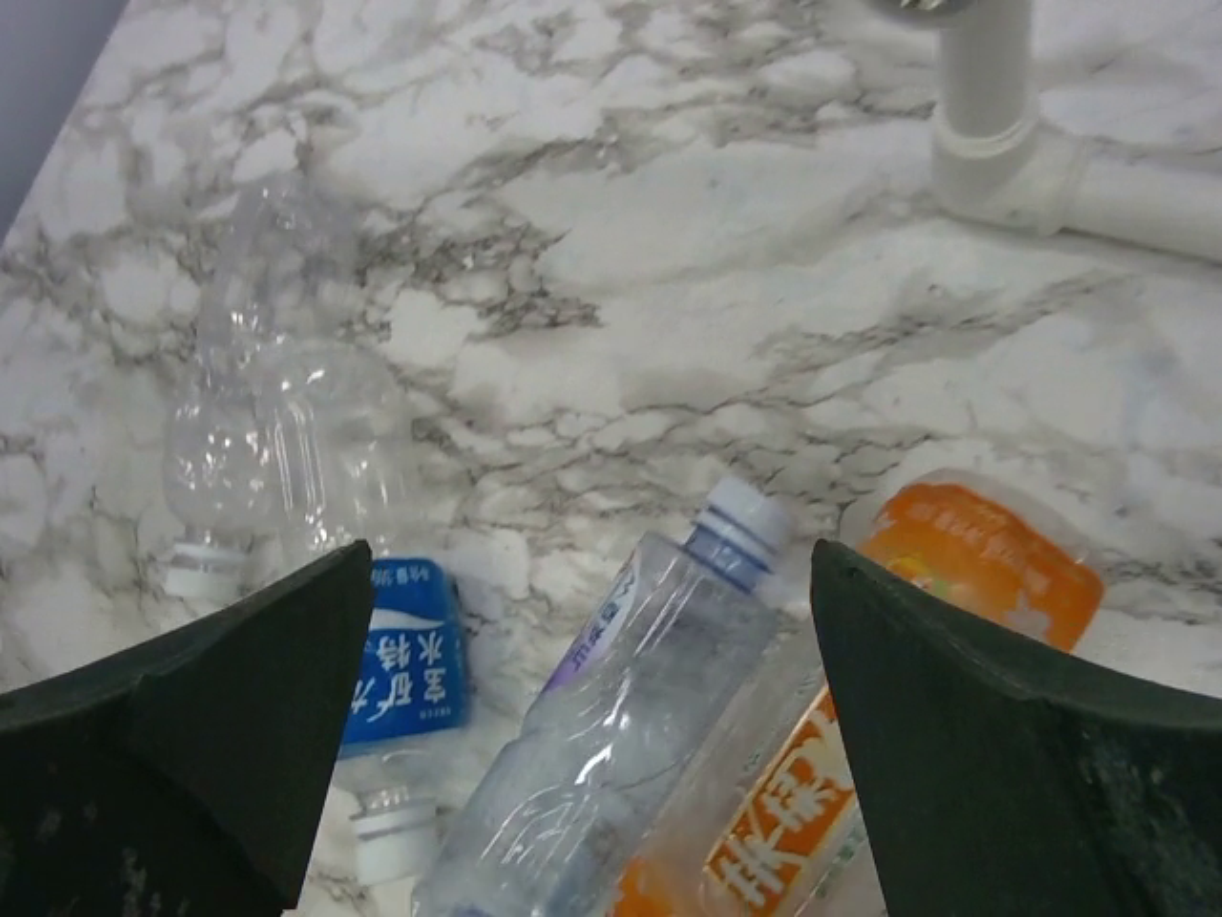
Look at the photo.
[request] Does the white cap located at (396, 839) measure less than 2 centimeters from side to side? True or false?
[reply] false
[request] How far does the white cap located at (396, 839) lie from the point of view of this shot? Roughly is fine.
[reply] 29 centimeters
[request] the depth at the blue label located at (409, 692)? Roughly is fine.
[reply] 28 centimeters
[request] For this image, determine the depth of the bottle located at (541, 845). Roughly is fine.
[reply] 24 centimeters
